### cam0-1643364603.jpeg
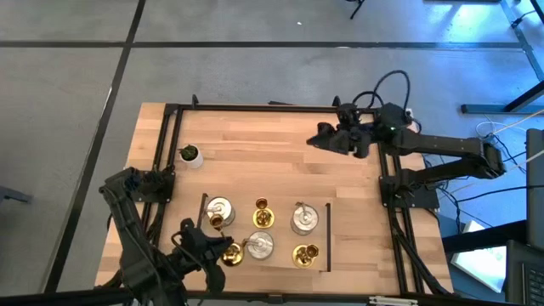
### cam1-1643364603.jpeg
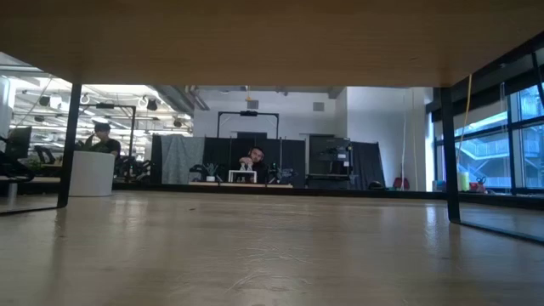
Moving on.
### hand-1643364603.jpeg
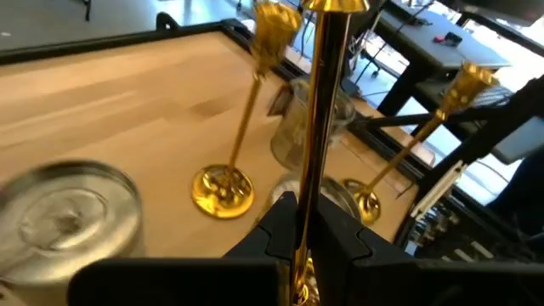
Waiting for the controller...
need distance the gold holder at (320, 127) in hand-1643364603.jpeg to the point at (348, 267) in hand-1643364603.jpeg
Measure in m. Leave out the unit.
0.037
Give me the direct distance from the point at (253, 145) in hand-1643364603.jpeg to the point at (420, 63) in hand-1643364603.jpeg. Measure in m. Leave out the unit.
0.793
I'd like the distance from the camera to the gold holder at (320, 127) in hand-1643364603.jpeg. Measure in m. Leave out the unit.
0.078
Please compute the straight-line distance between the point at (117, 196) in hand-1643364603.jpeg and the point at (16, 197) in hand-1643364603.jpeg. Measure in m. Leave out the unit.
0.048
